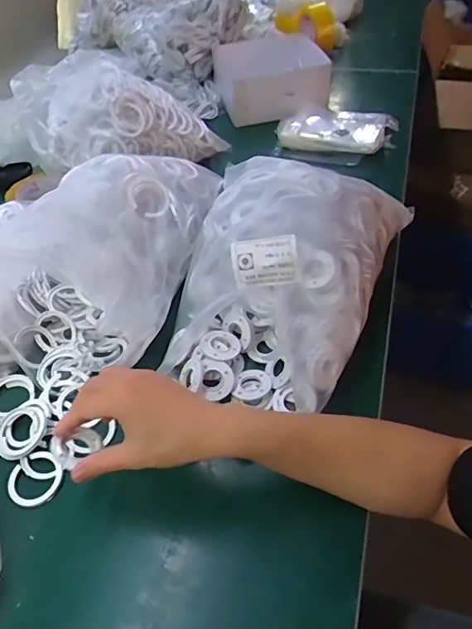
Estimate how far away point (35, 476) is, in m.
0.45
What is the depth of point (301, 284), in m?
0.48
